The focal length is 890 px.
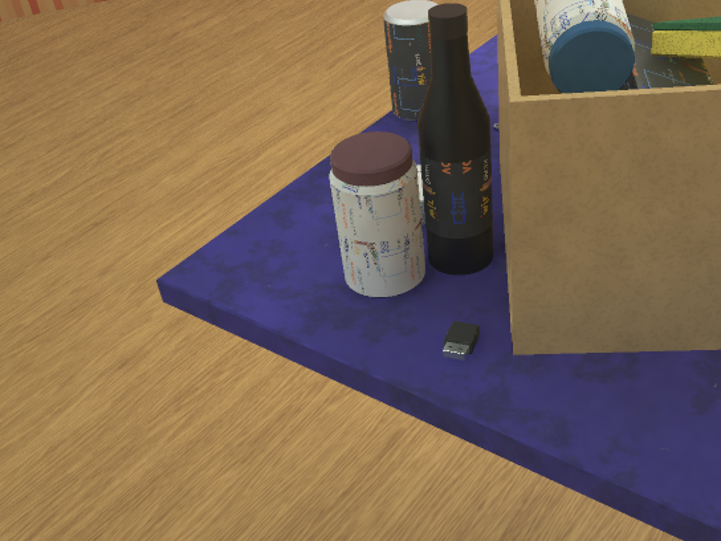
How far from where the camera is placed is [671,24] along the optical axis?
0.707 m

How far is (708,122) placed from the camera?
573 mm

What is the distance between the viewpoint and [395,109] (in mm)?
1045

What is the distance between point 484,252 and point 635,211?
0.635ft

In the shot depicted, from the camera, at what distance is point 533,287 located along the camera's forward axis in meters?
0.665

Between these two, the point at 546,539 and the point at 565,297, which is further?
the point at 546,539

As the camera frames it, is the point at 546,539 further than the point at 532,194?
Yes

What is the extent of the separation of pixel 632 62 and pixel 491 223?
0.182m

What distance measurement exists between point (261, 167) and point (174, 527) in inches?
44.74

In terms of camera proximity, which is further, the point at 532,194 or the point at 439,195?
the point at 439,195

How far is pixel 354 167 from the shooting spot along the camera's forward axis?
28.00 inches

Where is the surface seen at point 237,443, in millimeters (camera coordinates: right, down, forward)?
(-215, 303, 1566)

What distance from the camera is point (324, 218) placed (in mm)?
898

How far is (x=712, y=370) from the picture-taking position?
66.8cm

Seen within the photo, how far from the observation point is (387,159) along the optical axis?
28.17 inches

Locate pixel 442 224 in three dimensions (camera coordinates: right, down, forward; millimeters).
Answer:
(70, -39, 771)

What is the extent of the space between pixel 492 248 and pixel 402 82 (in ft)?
0.961

